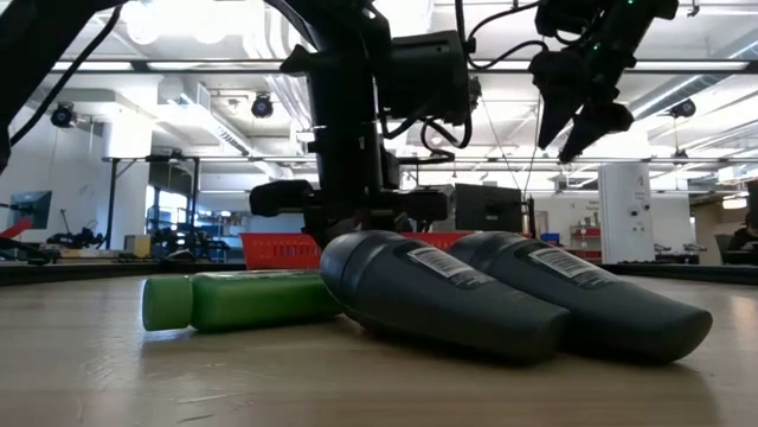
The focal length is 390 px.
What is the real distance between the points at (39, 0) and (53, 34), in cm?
3.0
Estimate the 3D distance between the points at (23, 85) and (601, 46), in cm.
63.8
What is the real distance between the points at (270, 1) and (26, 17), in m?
0.226
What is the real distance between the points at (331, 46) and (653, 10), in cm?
40.2
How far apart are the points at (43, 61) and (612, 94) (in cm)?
63.9
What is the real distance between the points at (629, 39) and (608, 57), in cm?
3.1
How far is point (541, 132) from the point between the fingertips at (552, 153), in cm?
4.1
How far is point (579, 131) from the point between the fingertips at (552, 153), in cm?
5.6
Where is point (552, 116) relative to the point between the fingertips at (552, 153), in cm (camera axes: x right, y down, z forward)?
-1.6, -4.1, -3.5
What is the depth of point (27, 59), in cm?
37.3
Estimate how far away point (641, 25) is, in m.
0.465
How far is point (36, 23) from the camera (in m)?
0.360
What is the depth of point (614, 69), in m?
0.474
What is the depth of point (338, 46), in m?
0.345
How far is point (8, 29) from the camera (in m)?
0.359
